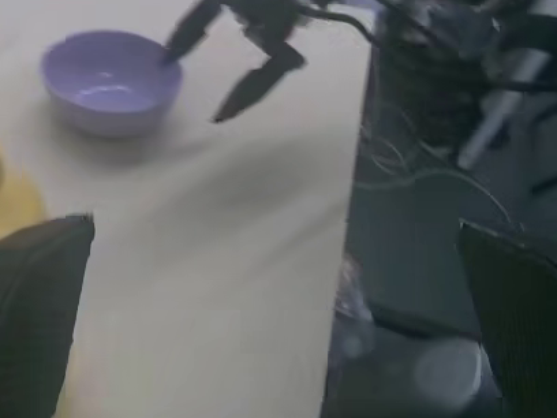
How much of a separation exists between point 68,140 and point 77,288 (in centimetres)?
38.4

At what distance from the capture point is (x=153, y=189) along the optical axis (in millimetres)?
429

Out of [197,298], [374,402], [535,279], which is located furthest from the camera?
[374,402]

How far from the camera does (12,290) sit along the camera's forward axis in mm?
65

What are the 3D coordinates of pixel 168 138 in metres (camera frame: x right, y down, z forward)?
(-0.097, -0.062, 0.470)

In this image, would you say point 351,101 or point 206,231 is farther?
point 351,101

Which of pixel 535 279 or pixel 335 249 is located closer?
pixel 535 279

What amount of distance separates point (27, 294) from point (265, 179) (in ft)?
1.31

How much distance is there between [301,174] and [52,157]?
0.688 ft

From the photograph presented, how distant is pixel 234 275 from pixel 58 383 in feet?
1.02

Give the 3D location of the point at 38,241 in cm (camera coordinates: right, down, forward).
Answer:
(-3.5, 0.5, 7.6)

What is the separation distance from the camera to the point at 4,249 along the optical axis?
72 millimetres

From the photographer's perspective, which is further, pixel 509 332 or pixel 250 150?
pixel 250 150

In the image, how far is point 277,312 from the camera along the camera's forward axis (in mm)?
378

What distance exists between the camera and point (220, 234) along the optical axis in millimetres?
414

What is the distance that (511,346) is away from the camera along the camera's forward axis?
3.34 inches

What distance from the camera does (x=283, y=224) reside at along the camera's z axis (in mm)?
434

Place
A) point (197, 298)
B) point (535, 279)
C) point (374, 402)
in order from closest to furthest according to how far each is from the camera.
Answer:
point (535, 279), point (197, 298), point (374, 402)

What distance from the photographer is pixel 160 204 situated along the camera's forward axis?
0.42m

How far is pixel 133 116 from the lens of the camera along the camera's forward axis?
0.43 metres

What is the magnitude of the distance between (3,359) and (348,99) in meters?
0.53

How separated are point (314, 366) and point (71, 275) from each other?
0.29m

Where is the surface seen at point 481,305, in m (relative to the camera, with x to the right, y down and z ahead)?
(0.035, 0.016, 0.095)
